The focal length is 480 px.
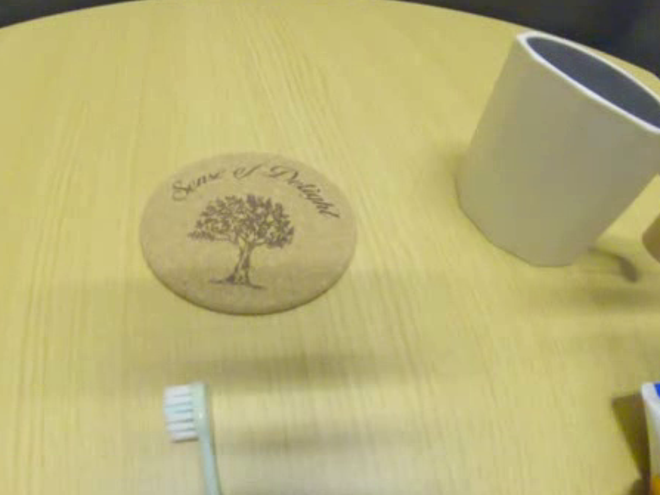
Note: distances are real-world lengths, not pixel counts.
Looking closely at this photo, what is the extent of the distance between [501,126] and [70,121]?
0.705 feet

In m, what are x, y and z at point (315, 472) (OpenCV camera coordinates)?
(-0.002, 0.081, 0.137)

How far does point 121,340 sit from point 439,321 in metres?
0.12

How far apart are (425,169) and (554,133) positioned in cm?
8.4

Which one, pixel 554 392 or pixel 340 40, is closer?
pixel 554 392

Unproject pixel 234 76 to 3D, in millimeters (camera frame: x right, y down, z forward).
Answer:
(-50, -122, 270)

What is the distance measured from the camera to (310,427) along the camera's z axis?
146mm

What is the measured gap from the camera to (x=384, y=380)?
16.3 cm

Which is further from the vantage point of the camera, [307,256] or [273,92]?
[273,92]

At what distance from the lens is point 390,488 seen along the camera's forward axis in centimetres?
13.8

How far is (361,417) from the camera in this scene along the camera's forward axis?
0.15 m

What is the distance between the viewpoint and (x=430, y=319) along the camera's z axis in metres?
0.18

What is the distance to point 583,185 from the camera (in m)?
0.17

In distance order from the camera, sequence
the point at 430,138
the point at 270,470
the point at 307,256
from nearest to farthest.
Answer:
the point at 270,470 → the point at 307,256 → the point at 430,138

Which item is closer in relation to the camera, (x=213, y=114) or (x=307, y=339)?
(x=307, y=339)

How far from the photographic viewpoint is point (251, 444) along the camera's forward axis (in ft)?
0.46

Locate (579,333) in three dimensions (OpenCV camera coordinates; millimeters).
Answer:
(119, 35, 197)

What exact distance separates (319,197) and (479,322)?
9.0 cm

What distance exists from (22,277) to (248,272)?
93mm

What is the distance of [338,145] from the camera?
23.9cm

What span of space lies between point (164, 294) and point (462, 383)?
119 mm

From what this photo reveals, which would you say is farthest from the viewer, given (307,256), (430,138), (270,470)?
(430,138)

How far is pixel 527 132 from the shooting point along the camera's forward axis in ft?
0.58
